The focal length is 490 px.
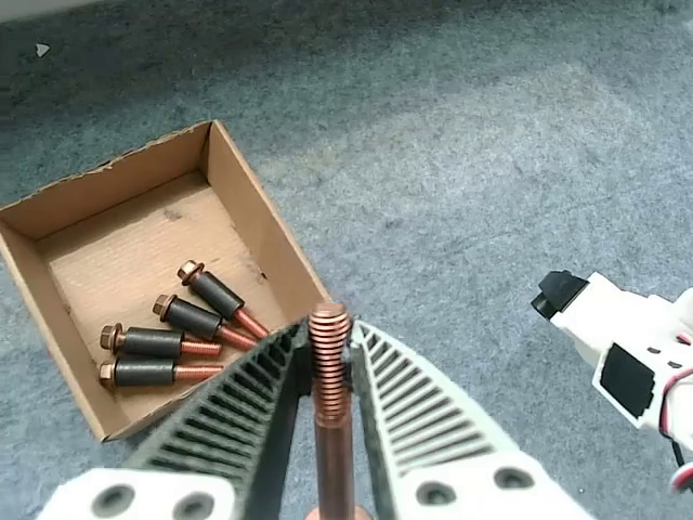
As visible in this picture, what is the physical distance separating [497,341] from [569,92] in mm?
248

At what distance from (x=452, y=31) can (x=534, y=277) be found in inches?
9.36

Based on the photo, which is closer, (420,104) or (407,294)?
(407,294)

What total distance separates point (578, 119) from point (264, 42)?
0.286 meters

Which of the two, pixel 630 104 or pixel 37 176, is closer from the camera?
pixel 37 176

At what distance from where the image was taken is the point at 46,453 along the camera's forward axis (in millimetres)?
300

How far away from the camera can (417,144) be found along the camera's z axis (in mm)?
408

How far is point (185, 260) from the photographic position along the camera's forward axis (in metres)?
0.347

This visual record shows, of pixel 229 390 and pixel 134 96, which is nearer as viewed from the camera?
pixel 229 390

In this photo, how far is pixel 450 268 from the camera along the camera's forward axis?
1.243 ft

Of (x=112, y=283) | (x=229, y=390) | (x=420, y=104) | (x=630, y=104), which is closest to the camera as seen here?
(x=229, y=390)

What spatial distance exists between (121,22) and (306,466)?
0.372 metres

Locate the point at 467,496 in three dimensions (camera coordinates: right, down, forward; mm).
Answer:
(18, 35, 72)

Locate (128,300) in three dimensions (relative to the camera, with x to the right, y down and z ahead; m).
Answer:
(-0.148, 0.028, 0.332)

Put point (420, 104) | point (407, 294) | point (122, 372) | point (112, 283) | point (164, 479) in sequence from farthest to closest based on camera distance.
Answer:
point (420, 104), point (407, 294), point (112, 283), point (122, 372), point (164, 479)

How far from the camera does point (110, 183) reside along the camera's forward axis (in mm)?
324

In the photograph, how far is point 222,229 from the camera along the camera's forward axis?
359 mm

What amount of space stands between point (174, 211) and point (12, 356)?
138mm

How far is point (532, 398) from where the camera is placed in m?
0.359

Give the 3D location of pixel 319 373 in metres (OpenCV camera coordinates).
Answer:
(-0.007, 0.029, 0.126)

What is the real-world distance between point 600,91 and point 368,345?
0.447 metres

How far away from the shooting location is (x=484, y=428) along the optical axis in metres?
0.088

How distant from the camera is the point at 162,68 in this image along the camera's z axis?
1.286ft
